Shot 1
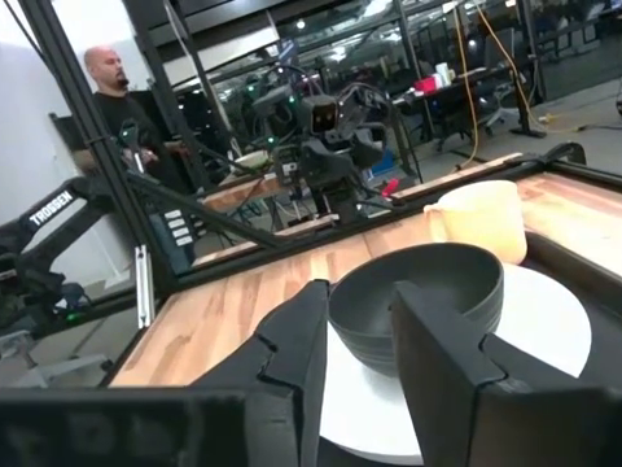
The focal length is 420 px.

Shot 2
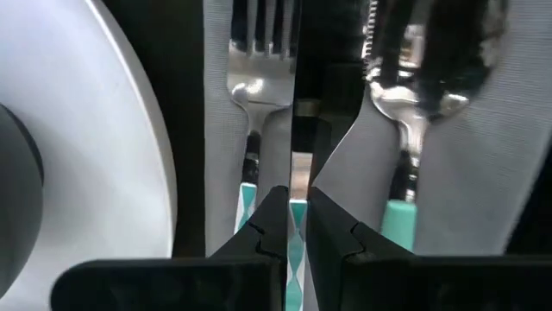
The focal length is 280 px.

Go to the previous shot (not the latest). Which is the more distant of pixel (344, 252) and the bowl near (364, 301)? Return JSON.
{"estimate": "pixel (344, 252)"}
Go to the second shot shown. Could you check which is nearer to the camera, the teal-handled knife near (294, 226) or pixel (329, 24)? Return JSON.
{"estimate": "pixel (329, 24)"}
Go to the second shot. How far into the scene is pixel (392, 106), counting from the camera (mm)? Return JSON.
{"estimate_mm": 93}
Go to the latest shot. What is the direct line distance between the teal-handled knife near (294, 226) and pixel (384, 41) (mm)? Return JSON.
{"estimate_mm": 73}
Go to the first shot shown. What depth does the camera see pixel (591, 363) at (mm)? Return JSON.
{"estimate_mm": 305}
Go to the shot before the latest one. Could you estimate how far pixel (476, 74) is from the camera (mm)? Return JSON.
{"estimate_mm": 4170}
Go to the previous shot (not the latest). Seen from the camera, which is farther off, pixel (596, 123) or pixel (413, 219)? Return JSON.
{"estimate": "pixel (596, 123)"}
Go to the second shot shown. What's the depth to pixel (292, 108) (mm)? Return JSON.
{"estimate_mm": 101}
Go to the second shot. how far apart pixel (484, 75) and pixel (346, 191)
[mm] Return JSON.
{"estimate_mm": 58}
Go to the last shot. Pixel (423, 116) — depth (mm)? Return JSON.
{"estimate_mm": 93}
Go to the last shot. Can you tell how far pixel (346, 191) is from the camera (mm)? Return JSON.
{"estimate_mm": 108}
